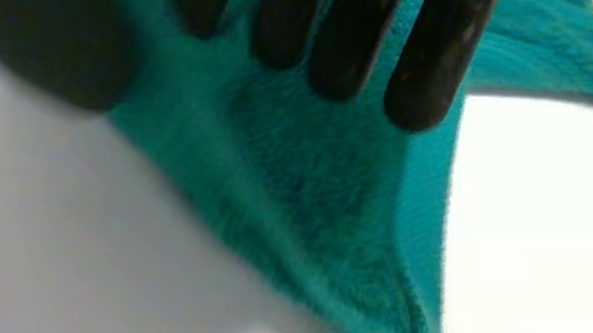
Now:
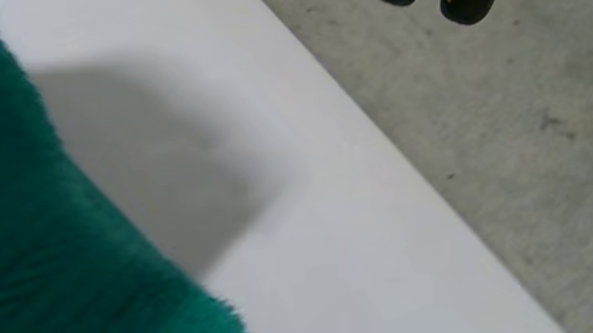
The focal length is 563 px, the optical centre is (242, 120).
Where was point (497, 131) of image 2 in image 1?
out of view
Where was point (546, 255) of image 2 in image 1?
out of view
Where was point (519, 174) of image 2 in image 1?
out of view
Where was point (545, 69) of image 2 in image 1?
out of view
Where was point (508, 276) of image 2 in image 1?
out of view
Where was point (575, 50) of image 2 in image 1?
out of view
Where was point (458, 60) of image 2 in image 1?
out of view
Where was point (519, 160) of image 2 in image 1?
out of view
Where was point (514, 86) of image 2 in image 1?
out of view
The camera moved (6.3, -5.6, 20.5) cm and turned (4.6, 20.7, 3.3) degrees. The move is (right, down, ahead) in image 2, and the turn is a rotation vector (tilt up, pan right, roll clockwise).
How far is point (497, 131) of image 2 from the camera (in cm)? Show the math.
Same point in image 1: out of view, so can't triangulate
Estimated depth ≈ 46.5 cm
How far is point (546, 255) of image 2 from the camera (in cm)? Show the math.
Same point in image 1: out of view, so can't triangulate
Estimated depth ≈ 47.2 cm
